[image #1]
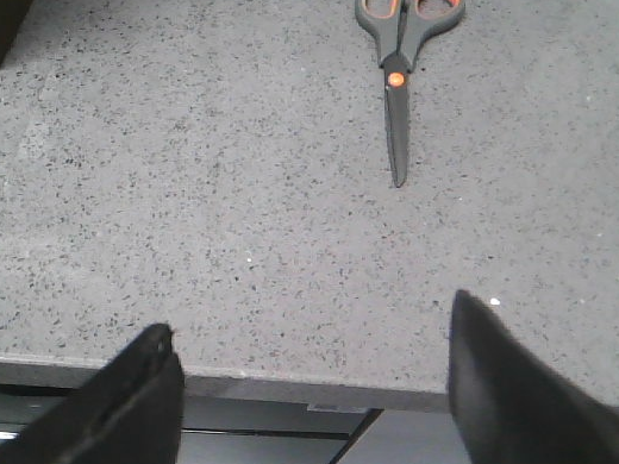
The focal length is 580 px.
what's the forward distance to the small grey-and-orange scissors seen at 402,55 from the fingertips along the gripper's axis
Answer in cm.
30.6 centimetres.
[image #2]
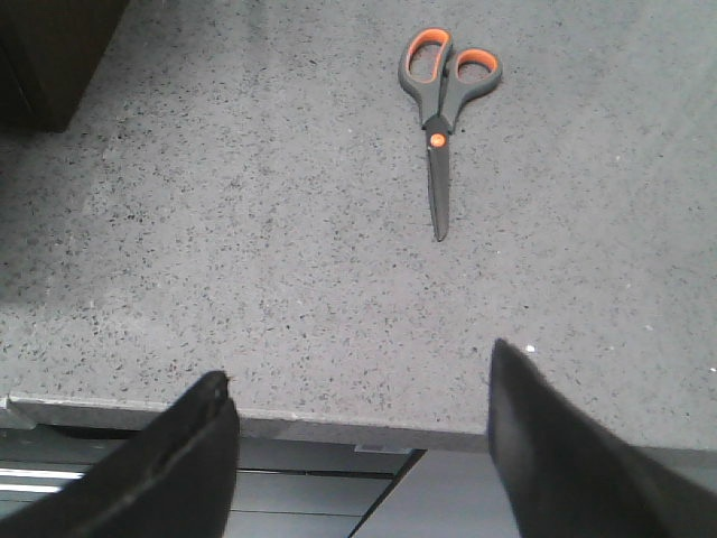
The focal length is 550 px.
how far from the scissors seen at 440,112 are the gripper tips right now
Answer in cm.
Around 31.9 centimetres, I'd say.
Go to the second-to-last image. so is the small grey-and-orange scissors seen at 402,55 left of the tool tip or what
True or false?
False
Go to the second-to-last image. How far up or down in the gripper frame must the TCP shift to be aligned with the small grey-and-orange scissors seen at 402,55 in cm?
That's 2.5 centimetres up, gripper frame.
